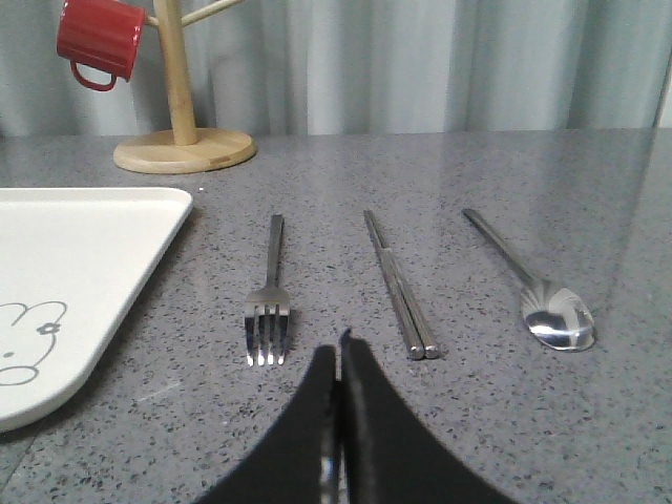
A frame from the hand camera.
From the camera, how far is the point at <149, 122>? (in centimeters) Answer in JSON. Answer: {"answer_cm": 65.6}
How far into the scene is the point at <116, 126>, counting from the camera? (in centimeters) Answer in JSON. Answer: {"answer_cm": 65.5}
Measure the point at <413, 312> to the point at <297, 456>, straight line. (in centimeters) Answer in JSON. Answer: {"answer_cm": 22.3}
